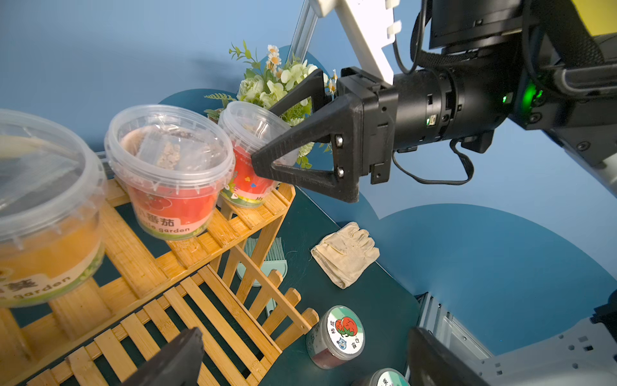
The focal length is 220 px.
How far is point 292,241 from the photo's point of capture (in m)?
0.567

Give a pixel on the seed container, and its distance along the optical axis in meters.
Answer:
(246, 180), 0.184 meters

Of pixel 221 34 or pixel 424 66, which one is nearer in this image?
pixel 424 66

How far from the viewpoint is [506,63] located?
15.0 cm

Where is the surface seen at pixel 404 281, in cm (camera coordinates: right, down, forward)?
(32.1, 21.6, 69.2)

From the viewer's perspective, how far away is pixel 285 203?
238 millimetres

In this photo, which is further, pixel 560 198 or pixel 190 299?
pixel 560 198

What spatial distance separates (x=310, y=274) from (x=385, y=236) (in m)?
0.284

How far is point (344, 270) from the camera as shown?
574 mm

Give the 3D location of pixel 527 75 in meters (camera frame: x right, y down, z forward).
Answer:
(0.150, -0.085, 0.146)

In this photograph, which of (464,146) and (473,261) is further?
(473,261)

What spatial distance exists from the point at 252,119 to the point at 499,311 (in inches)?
30.14

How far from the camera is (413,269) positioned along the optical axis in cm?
66.2

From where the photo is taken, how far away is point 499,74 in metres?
0.151

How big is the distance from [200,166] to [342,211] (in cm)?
61.1

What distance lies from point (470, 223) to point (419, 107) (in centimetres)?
51.9

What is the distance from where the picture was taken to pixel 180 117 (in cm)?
14.6

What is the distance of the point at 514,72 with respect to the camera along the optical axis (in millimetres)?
151
